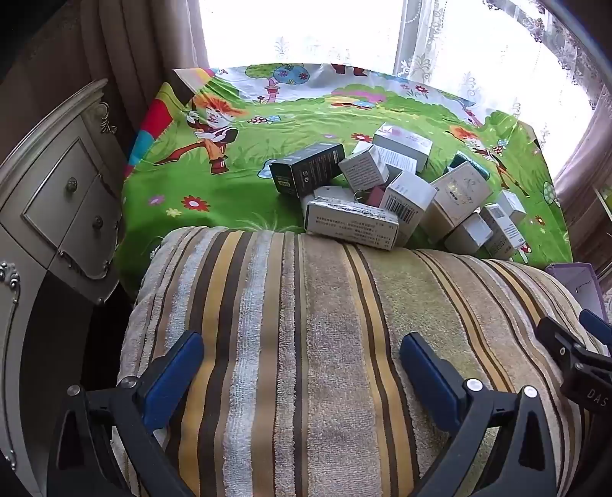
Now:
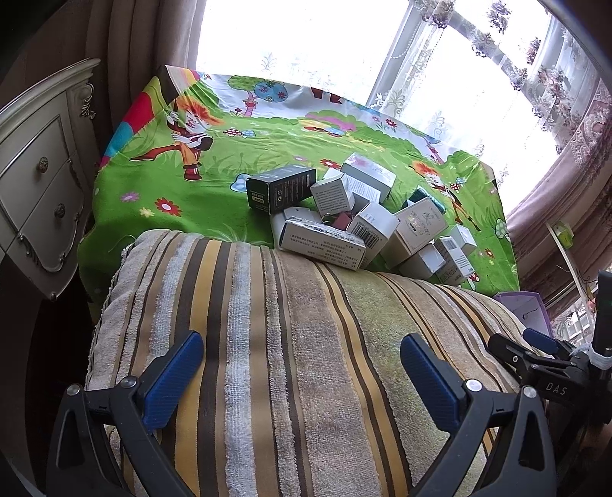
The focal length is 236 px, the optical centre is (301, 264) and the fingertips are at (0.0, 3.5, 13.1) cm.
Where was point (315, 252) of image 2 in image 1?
[343, 233]
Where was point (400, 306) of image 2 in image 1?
[438, 291]
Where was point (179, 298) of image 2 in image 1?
[194, 296]
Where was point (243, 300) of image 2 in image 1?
[257, 293]
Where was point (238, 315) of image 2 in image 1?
[250, 310]
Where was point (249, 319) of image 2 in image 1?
[262, 313]
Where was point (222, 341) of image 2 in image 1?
[233, 338]
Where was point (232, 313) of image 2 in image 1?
[244, 308]
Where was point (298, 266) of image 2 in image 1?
[321, 251]
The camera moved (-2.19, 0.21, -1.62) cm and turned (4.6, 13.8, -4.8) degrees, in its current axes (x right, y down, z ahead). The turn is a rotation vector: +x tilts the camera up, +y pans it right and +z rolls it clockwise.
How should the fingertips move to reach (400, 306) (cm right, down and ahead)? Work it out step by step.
Same point in image 1: (438, 291)
Lens distortion: too large to triangulate
Depth ≈ 17.0 cm
Right of the camera ≈ 7.6 cm
Down from the camera ≈ 3.3 cm
From the fingertips = (right, down, depth) − fingertips = (7.6, 3.3, 17.0) − (0.0, 3.5, 13.1) = (7.6, -0.2, 3.9) cm
Between the fingers? no
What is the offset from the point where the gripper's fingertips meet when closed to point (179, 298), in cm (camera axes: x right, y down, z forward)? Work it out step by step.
Same point in image 1: (194, 296)
Lens distortion: large, but it mostly cancels out here
Corrected for the turn = (194, 296) rotated by (-4.6, -13.8, 4.8) degrees = (109, 309)
Parallax in x = 109 − 179 = -70 px
Pixels from centre = 109 − 301 = -192 px
Depth = (focal length × move right − pixels from centre × move ahead) ÷ parallax = (236 × (-2.19) − (-192) × (-1.62)) ÷ (-70) = (-516.84 − 311.04) ÷ (-70) = -827.88 ÷ (-70) = 11.8 cm
Right of the camera ≈ -6.8 cm
Down from the camera ≈ 1.9 cm
From the fingertips = (right, down, depth) − fingertips = (-6.8, 1.9, 11.8) − (0.0, 3.5, 13.1) = (-6.8, -1.6, -1.3) cm
Between the fingers? no
